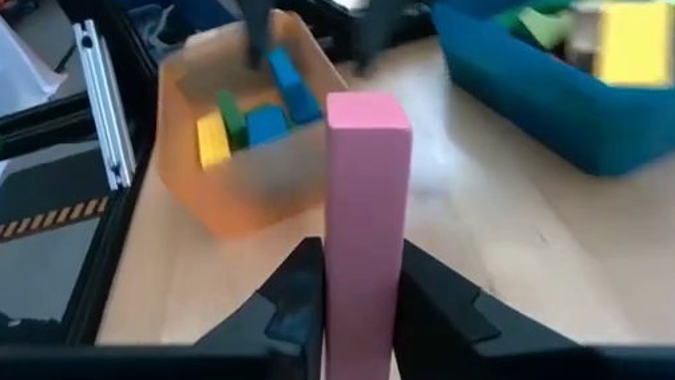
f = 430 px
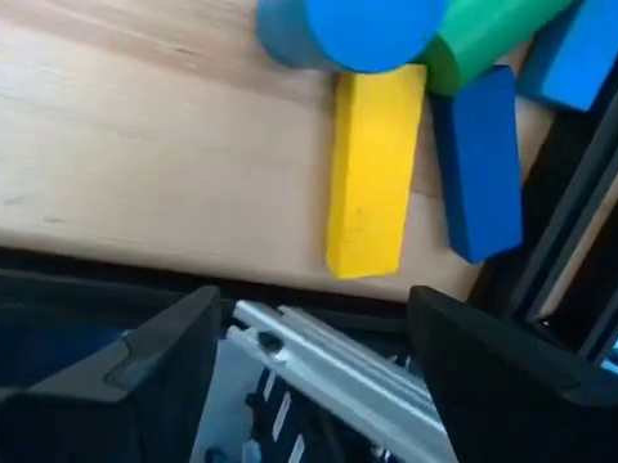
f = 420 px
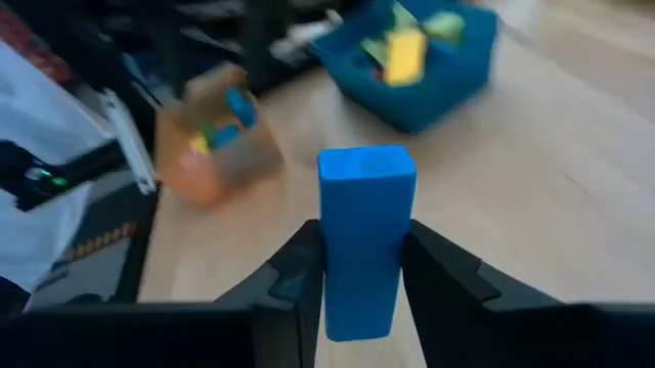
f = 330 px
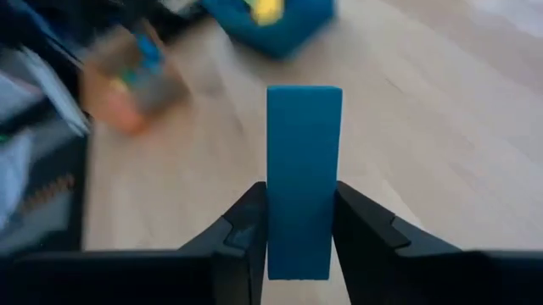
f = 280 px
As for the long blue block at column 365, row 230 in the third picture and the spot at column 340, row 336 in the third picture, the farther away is the spot at column 340, row 336 in the third picture.
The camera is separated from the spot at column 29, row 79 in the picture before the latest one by 245.0 cm.
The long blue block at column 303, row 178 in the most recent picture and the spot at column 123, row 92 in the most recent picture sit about 32.7 cm from each other.
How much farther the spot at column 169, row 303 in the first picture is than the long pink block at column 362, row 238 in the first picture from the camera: 18.5 cm.
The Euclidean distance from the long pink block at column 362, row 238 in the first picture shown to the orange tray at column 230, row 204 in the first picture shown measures 20.2 cm.
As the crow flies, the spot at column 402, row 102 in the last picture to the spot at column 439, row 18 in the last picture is 13.0 cm.
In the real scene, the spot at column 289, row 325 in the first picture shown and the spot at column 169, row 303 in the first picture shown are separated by 23.2 cm, point to point.
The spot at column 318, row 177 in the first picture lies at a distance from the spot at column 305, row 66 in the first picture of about 14.1 cm.
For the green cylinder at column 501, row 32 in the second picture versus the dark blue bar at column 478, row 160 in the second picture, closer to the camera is the green cylinder.
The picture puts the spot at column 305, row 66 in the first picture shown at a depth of 37.4 cm.
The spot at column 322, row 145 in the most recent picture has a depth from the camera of 9.1 cm.
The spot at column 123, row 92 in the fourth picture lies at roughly 34.1 cm from the camera.
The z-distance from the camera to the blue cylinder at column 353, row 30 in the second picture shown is 8.8 cm.
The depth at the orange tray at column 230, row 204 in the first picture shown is 27.0 cm.
